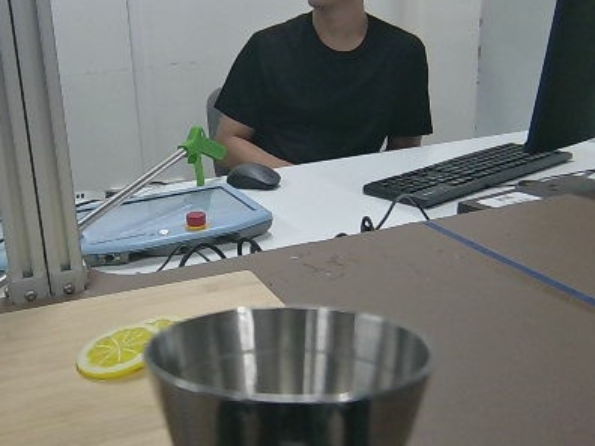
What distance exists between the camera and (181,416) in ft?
0.45

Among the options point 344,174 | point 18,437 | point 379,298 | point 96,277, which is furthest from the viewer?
point 344,174

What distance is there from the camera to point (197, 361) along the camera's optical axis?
0.16m

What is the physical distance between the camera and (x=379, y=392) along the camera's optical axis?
0.14 metres

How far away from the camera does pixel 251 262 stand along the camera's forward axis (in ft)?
2.34

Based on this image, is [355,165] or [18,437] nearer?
[18,437]

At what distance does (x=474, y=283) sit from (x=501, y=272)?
0.04m

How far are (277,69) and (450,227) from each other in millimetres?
634

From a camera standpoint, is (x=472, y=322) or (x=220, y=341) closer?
(x=220, y=341)

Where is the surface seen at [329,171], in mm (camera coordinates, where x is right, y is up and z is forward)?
(54, 87, 1205)

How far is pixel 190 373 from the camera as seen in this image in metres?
0.16

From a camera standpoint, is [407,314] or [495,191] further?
[495,191]

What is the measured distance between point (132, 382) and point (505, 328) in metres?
0.28

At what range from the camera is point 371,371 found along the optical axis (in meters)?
0.17

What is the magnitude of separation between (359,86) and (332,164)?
164 mm

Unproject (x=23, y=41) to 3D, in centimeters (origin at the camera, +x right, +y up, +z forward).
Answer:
(-21.9, 14.6, 54.2)

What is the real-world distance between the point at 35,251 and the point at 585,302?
0.46 metres

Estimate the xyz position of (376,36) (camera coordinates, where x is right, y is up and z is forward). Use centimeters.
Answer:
(14.6, 34.8, 132.3)

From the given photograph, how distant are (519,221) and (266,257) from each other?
10.96 inches

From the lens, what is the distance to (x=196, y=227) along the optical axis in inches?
35.88

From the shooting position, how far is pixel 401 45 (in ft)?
4.39

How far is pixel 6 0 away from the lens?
1.728 feet

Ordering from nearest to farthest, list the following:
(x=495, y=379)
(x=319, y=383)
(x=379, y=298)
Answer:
(x=319, y=383) → (x=495, y=379) → (x=379, y=298)
